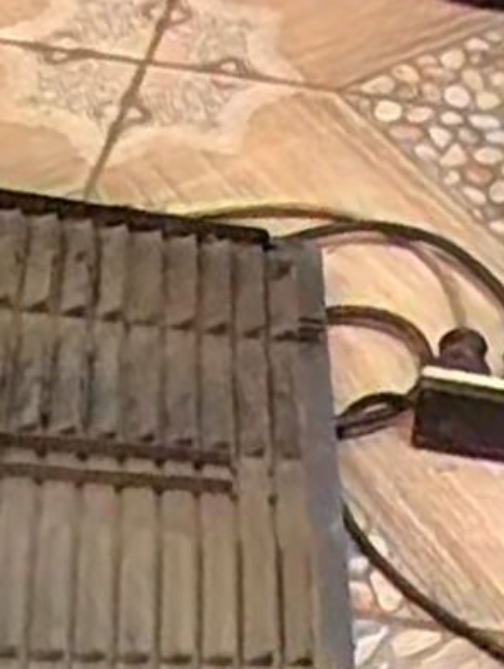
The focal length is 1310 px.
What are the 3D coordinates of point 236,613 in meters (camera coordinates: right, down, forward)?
(-0.007, 0.128, 0.604)

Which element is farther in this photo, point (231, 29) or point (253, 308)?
point (231, 29)

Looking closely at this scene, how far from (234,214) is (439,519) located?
0.794 feet

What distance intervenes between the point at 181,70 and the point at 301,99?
0.300 ft

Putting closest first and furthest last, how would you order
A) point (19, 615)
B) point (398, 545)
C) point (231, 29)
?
point (19, 615), point (398, 545), point (231, 29)

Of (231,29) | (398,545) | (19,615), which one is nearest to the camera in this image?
(19,615)

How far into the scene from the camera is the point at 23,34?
0.941m

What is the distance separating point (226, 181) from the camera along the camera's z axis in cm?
85.1

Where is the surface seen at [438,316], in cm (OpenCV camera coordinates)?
(11.1, -1.1, 77.9)

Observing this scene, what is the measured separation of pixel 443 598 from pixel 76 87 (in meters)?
0.451

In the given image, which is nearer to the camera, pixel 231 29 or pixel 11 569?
pixel 11 569

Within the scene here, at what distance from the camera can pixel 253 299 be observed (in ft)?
2.382

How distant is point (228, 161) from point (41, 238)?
0.194m

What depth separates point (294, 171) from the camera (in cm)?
85.7

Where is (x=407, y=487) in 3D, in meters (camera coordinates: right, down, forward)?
(0.082, 0.081, 0.690)

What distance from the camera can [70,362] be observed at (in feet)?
2.222

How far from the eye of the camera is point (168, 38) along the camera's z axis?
0.951 meters

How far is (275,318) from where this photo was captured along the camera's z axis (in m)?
0.722

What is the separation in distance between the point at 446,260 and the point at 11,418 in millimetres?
292

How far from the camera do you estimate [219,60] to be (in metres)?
0.937

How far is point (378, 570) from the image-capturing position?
65.1 cm

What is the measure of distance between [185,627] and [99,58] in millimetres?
473

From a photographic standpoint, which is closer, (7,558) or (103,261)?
(7,558)
